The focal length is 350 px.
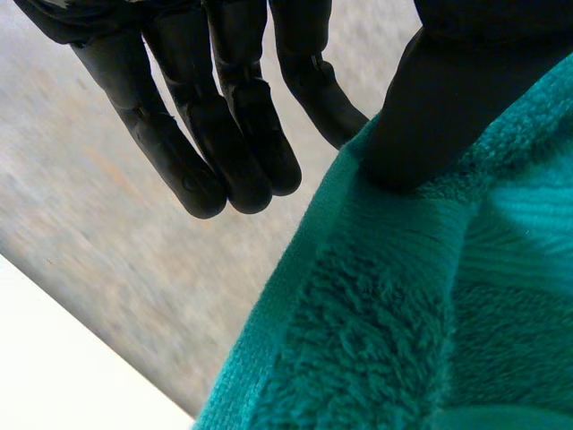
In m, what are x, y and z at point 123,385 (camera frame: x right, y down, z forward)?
(-0.265, 0.271, 0.563)

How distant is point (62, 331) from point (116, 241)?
0.16 metres

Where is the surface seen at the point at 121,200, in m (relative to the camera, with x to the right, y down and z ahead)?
(-0.266, -0.029, 0.561)

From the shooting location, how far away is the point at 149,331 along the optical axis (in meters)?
0.60

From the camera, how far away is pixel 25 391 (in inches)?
18.94

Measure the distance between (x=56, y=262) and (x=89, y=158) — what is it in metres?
0.17

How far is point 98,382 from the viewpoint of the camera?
0.54 m

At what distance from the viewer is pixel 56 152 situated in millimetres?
524

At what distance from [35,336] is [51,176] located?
24.0 centimetres

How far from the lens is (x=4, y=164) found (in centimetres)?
51.4

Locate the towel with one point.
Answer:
[403,313]

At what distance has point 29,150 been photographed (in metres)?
0.52

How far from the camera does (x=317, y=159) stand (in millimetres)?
608

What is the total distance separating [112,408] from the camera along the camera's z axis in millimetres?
532

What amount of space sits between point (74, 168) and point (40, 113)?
89mm
